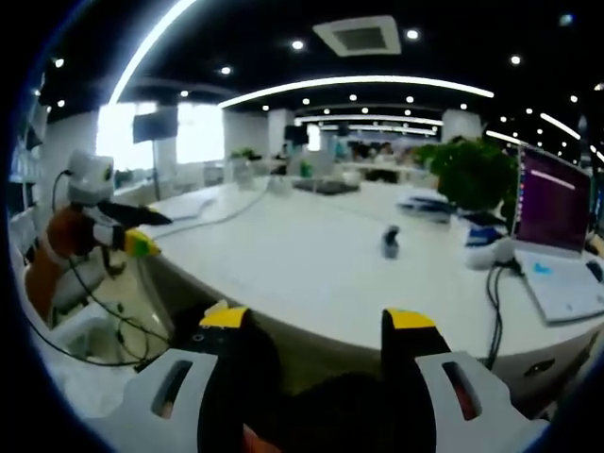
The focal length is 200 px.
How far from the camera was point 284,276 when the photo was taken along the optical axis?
304 millimetres

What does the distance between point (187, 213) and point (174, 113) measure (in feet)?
6.55

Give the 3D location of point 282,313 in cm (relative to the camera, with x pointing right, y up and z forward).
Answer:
(-3.9, -11.6, 22.5)

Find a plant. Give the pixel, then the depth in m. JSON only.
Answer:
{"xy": [473, 175], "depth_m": 0.381}

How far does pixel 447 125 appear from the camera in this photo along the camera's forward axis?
4.32 meters

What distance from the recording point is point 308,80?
3.73 metres

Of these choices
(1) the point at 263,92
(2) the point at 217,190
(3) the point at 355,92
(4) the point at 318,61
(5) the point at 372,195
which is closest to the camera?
(5) the point at 372,195

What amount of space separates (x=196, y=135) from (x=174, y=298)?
16.450 ft

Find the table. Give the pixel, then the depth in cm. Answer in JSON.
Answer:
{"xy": [311, 274], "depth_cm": 31.0}

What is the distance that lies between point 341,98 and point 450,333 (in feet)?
21.36

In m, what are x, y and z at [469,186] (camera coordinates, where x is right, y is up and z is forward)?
(0.383, 0.083, 0.382)

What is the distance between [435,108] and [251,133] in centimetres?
570.1

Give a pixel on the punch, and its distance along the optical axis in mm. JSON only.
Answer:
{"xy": [390, 242], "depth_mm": 366}

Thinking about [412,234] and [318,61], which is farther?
[318,61]

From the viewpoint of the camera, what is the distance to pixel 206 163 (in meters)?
4.23

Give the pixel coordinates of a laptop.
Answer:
(558, 232)

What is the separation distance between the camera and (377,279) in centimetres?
29.0

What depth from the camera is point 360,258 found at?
0.36 m

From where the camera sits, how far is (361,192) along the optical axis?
93.3 cm

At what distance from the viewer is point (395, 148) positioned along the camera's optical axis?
4328 millimetres

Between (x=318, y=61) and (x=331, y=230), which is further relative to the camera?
(x=318, y=61)
